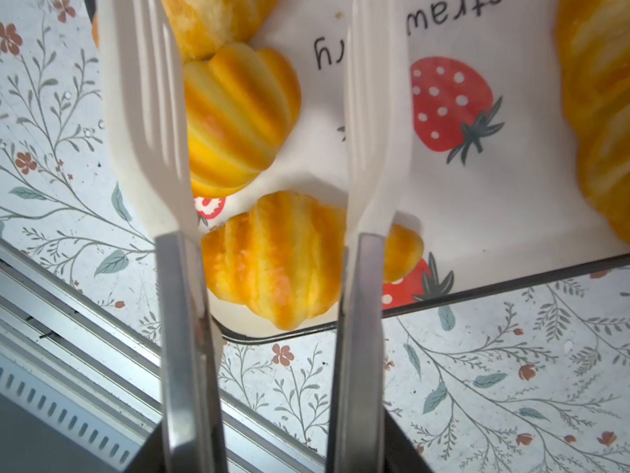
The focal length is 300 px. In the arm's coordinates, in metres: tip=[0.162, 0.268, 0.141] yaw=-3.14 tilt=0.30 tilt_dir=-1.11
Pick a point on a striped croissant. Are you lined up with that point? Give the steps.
Striped croissant: at (239, 121)
Spot straight below the gripper: (292, 302)
Gap right in the picture ≈ -0.029 m
Gap up in the picture ≈ 0.089 m
Picture right, in the arm's axes = (cos(yaw), sin(yaw)) = (cos(-3.14), sin(-3.14)) = (-1.000, -0.002)
Picture up, in the arm's axes = (-sin(yaw), cos(yaw)) = (0.002, -1.000)
Move = gap right * picture right + gap up * picture up = -0.029 * (-1.000, -0.002) + 0.089 * (0.002, -1.000) = (0.029, -0.089) m
Goal = tip + move = (0.162, 0.268) + (0.029, -0.089) = (0.191, 0.179) m
Distance to move = sqrt(0.029^2 + (-0.089)^2) = 0.094 m
Lined up (within 0.02 m)? 0.094 >= 0.02, so no
